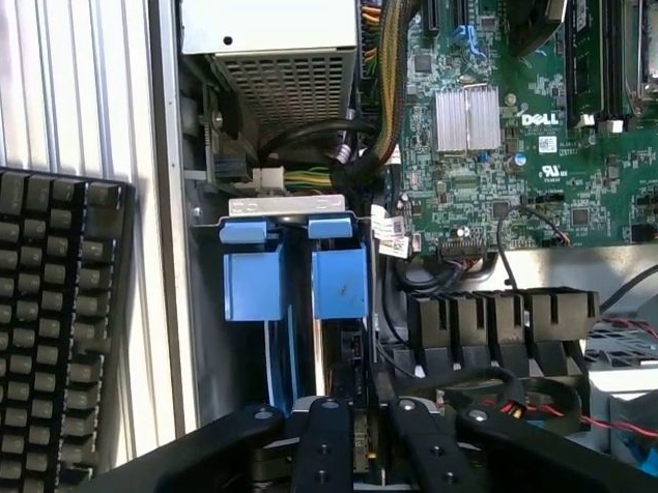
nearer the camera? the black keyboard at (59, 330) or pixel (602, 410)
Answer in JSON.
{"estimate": "pixel (602, 410)"}
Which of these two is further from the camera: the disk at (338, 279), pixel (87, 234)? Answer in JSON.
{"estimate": "pixel (87, 234)"}
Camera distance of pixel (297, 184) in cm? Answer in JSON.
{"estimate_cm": 22.0}
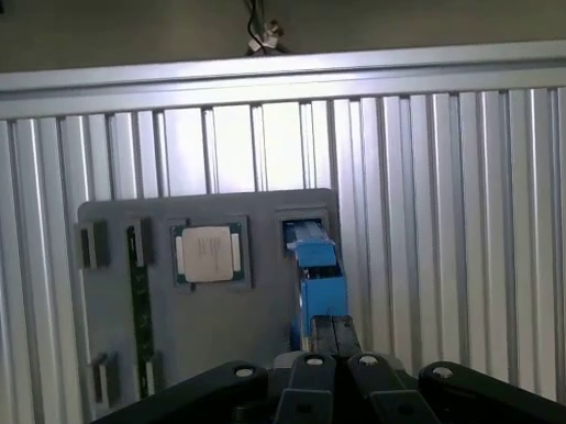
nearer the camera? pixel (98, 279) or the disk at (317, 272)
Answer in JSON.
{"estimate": "disk at (317, 272)"}
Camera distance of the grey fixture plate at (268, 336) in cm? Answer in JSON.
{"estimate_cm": 35.3}
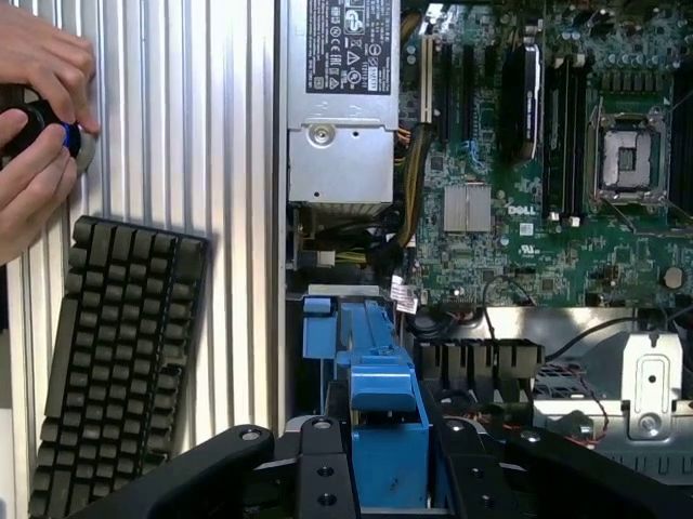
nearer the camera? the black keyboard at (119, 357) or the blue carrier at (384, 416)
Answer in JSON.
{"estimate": "blue carrier"}
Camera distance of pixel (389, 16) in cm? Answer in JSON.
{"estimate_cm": 25.1}
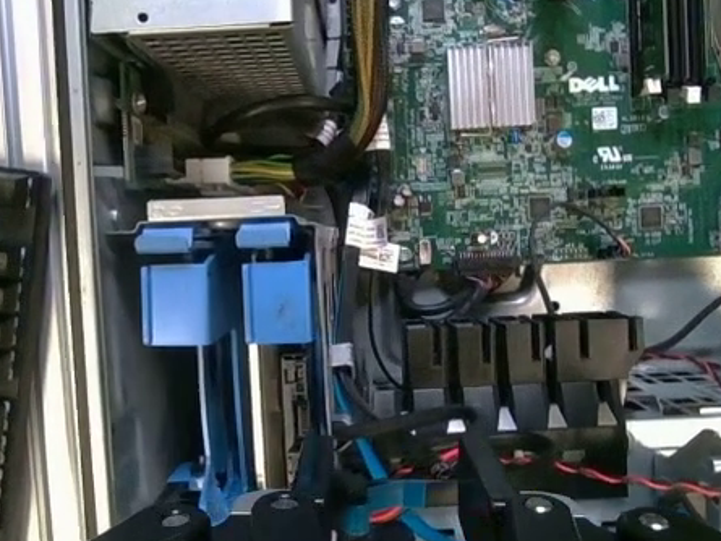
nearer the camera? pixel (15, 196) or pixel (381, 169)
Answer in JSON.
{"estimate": "pixel (381, 169)"}
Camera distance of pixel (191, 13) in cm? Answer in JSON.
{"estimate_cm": 19.1}
